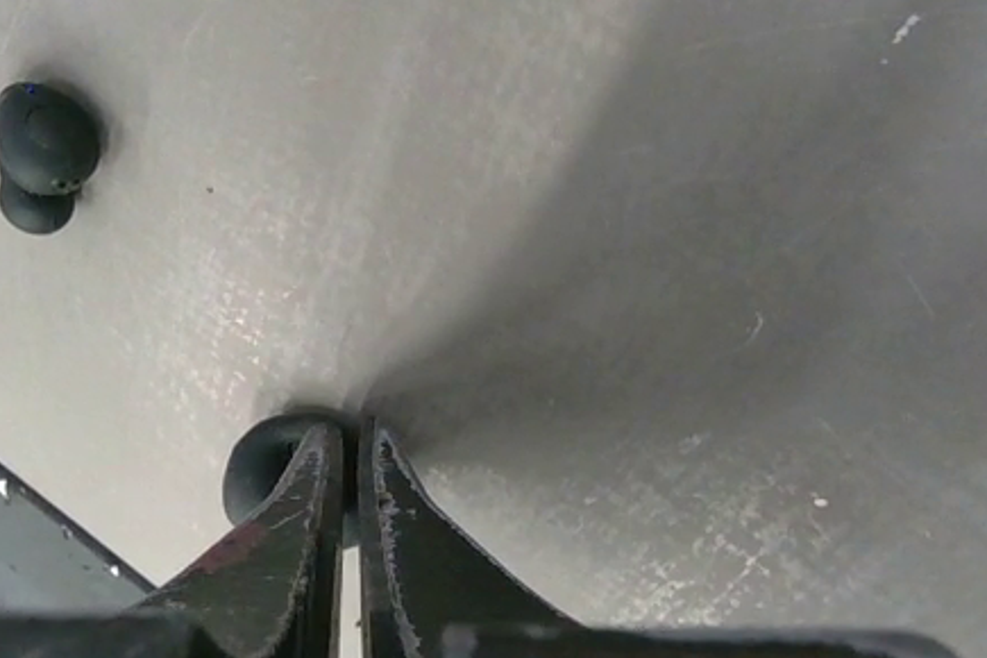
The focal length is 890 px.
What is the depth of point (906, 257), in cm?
9.4
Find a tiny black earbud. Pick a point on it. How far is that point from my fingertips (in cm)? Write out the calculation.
Where the fingertips would meet: at (356, 448), depth ≈ 14.9 cm
Tiny black earbud: at (44, 132), depth ≈ 14.0 cm
Forward = object depth - fingertip depth = 14.0 - 14.9 = -0.9 cm
Right of the fingertips ≈ -4.9 cm
Down from the fingertips ≈ -5.1 cm
Straight-line distance = √(forward² + right² + down²) = √((-0.9)² + (-4.9)² + (-5.1)²) = 7.1 cm
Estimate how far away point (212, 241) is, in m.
0.148
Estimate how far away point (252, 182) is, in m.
0.137
